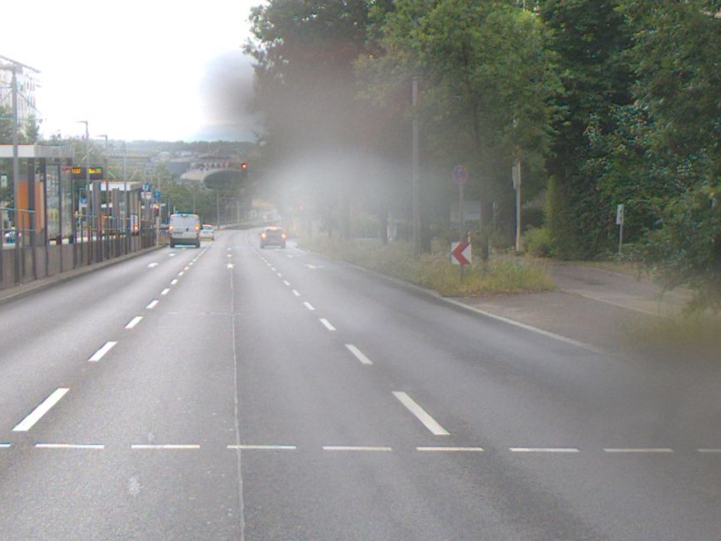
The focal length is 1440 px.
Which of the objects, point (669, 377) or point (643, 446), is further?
point (669, 377)

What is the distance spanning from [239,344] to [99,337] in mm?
2398

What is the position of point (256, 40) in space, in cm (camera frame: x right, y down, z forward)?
(-347, -731, 4765)

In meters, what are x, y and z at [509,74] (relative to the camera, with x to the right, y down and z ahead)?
(3.70, -4.65, 35.90)

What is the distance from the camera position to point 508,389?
1478cm

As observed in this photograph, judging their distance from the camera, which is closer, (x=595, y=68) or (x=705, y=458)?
(x=705, y=458)

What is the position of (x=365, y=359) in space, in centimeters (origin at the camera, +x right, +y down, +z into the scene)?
(5, 104, 1778)

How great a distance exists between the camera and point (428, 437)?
11.1 metres

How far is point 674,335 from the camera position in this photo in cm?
1989

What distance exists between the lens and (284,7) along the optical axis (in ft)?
146

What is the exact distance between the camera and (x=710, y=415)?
505 inches

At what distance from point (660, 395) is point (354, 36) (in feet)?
102

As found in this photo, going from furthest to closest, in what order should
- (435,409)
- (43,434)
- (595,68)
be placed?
(595,68), (435,409), (43,434)

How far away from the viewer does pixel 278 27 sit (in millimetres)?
44647

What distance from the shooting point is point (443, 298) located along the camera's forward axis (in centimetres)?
3324

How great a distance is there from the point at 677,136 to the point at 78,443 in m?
8.89

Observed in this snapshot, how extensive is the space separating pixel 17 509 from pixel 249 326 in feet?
52.0

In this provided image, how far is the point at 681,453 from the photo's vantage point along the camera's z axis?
10.6 m

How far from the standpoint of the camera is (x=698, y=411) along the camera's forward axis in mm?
13095

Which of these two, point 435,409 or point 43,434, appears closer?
point 43,434

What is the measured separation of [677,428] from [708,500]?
3.14 m

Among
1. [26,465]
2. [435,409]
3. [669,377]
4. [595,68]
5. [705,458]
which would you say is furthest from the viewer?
[595,68]

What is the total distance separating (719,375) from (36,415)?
283 inches
